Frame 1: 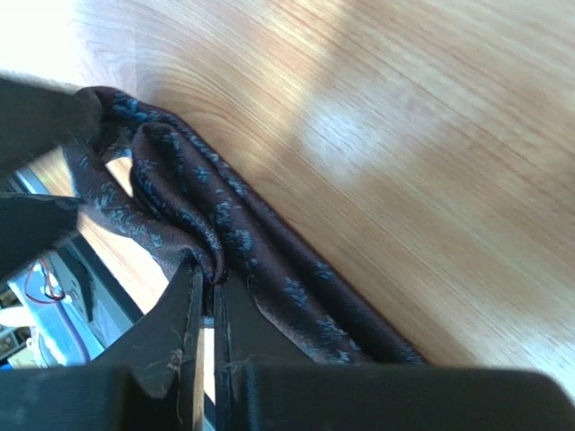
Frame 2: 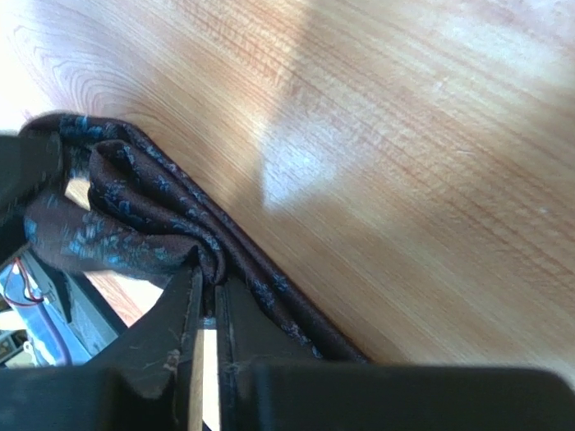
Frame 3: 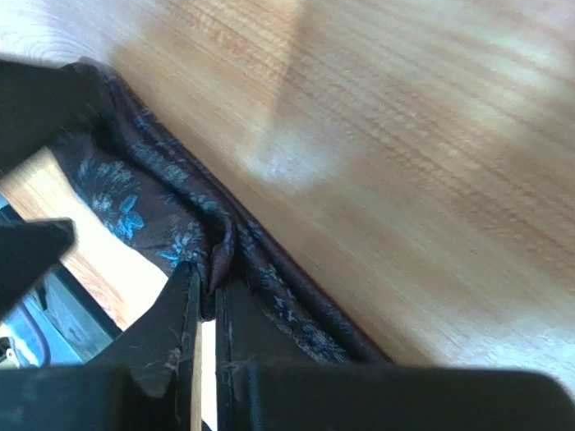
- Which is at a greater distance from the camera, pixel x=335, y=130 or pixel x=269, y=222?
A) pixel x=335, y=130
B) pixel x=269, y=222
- B
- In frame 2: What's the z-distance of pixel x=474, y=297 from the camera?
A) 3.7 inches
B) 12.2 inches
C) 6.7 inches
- A
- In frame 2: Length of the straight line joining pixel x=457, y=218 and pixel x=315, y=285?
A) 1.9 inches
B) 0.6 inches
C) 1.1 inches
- A
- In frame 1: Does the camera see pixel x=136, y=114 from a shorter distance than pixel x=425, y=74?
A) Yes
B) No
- B
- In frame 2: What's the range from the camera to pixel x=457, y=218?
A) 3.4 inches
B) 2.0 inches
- A
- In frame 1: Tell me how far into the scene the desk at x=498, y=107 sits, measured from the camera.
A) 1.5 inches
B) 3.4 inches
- B
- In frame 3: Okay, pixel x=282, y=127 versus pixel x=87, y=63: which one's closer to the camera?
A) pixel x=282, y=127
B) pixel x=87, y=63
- A
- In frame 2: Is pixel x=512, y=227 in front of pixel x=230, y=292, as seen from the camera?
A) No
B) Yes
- B
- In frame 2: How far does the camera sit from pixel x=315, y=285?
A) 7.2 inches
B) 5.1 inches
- B
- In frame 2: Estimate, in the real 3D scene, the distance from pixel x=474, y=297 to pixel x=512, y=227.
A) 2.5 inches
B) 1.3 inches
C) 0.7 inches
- C
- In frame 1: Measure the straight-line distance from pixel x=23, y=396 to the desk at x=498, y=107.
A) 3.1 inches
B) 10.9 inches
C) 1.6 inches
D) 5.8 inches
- A
